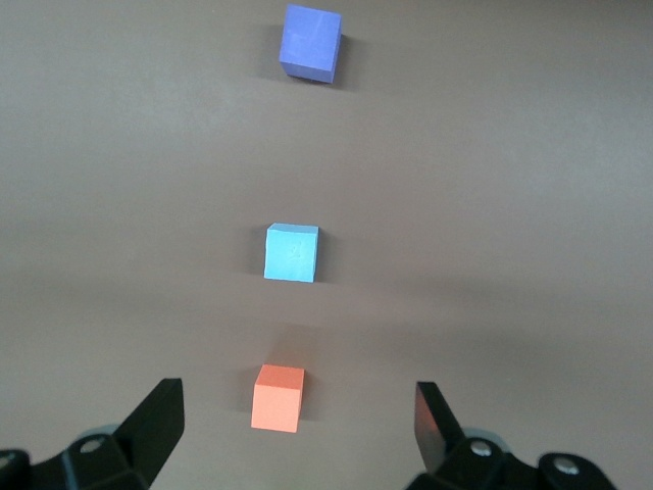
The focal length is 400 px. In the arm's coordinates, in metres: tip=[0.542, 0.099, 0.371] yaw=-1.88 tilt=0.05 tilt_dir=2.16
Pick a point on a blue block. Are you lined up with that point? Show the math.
Blue block: at (311, 31)
Going straight down, the gripper lands at: (327, 247)
Error right in the image ~ -0.012 m
Error up in the image ~ 0.251 m
Image right, in the arm's axes = (cos(yaw), sin(yaw)) = (cos(-1.88), sin(-1.88)) = (-0.304, -0.953)
Image up, in the arm's axes = (-sin(yaw), cos(yaw)) = (0.953, -0.304)
Move = error right * image right + error up * image up = -0.012 * (-0.304, -0.953) + 0.251 * (0.953, -0.304) = (0.243, -0.065) m
Goal = tip + move = (0.542, 0.099) + (0.243, -0.065) = (0.785, 0.034) m
Length of the move = sqrt(0.243**2 + (-0.065)**2) = 0.252 m
Lined up (within 0.02 m)? 0.252 >= 0.02, so no
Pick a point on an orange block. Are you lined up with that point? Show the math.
Orange block: at (280, 383)
Going straight down, the gripper lands at: (327, 247)
Error right in the image ~ -0.062 m
Error up in the image ~ -0.174 m
Image right, in the arm's axes = (cos(yaw), sin(yaw)) = (cos(-1.88), sin(-1.88)) = (-0.304, -0.953)
Image up, in the arm's axes = (-sin(yaw), cos(yaw)) = (0.953, -0.304)
Move = error right * image right + error up * image up = -0.062 * (-0.304, -0.953) + (-0.174) * (0.953, -0.304) = (-0.147, 0.112) m
Goal = tip + move = (0.542, 0.099) + (-0.147, 0.112) = (0.395, 0.211) m
Length of the move = sqrt((-0.147)**2 + 0.112**2) = 0.185 m
Lined up (within 0.02 m)? 0.185 >= 0.02, so no
